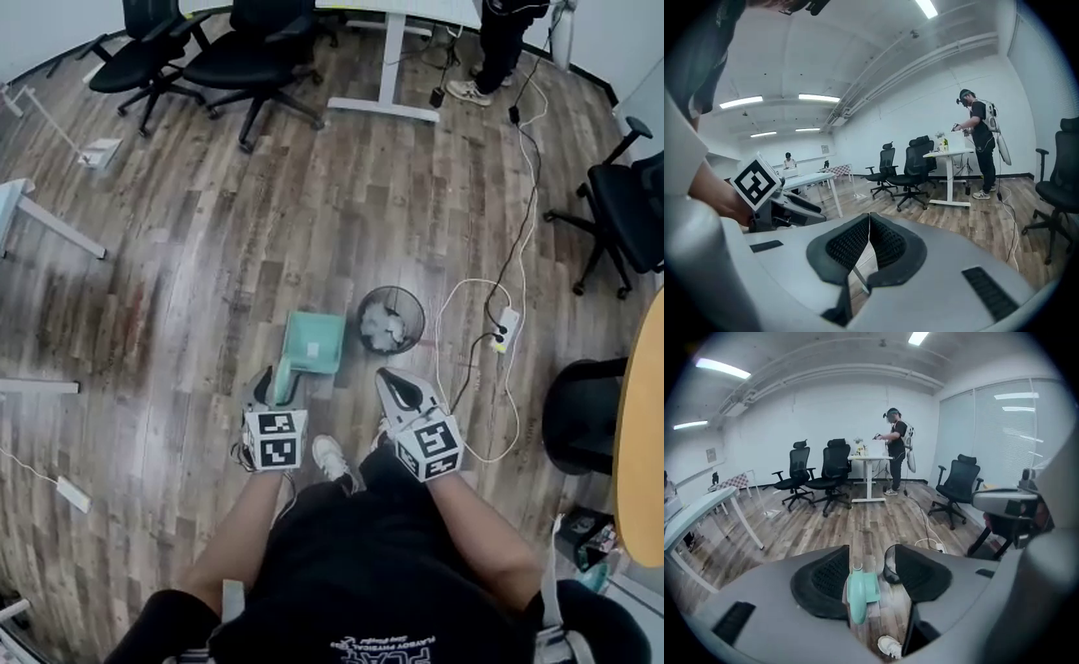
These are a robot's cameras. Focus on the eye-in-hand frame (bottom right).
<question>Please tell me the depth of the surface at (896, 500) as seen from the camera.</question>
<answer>roughly 1.79 m</answer>
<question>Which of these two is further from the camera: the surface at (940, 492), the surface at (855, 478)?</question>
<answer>the surface at (855, 478)</answer>
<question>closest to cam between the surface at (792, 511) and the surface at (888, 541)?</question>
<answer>the surface at (888, 541)</answer>
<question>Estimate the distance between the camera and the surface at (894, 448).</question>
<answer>roughly 1.55 m</answer>
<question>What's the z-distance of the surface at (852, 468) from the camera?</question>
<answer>roughly 2.57 m</answer>
